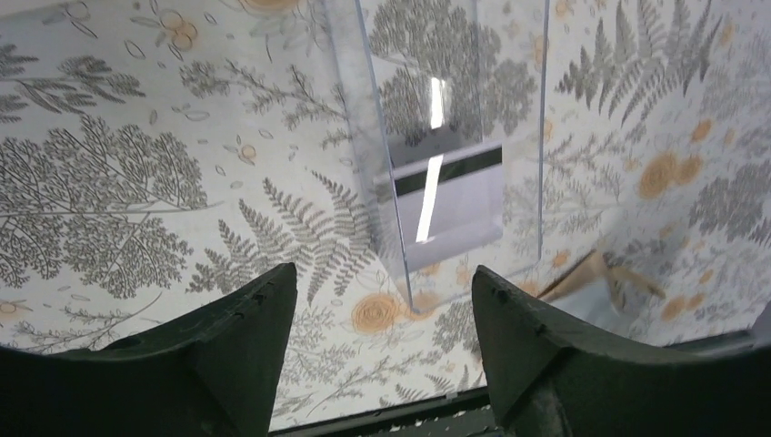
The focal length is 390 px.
Query: distance from fingertips to the box located at (x=445, y=99), in centimetres?
Result: 15
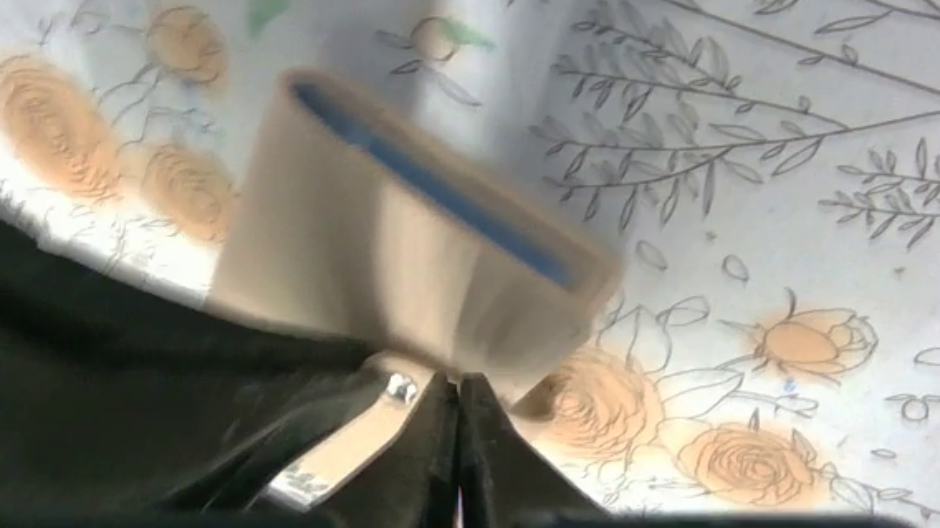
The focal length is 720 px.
Query: distance from fingertips to the tan card holder located at (x=391, y=252), in centimetres?
Result: 3
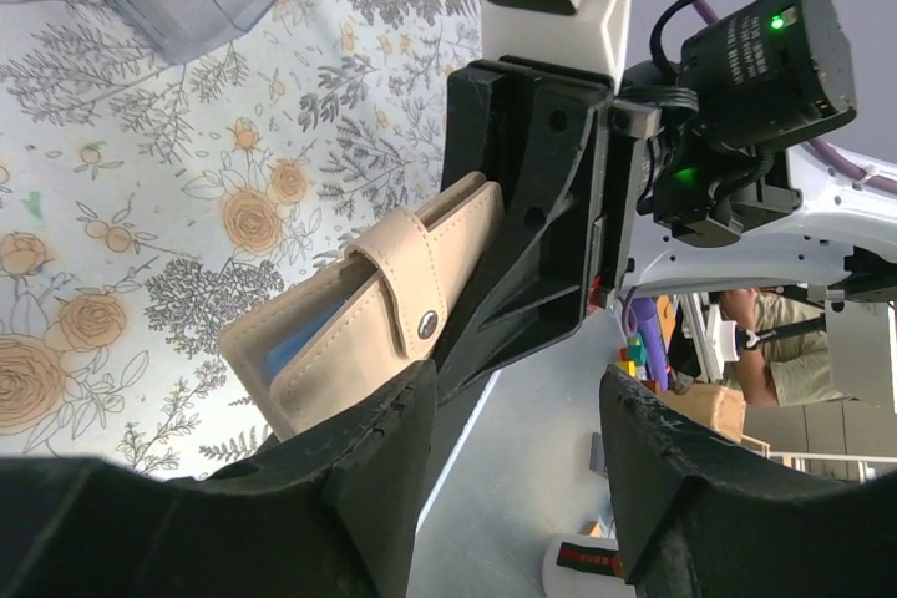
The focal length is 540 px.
Query: distance from fingertips to the card holder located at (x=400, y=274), in centimetres?
Result: 4
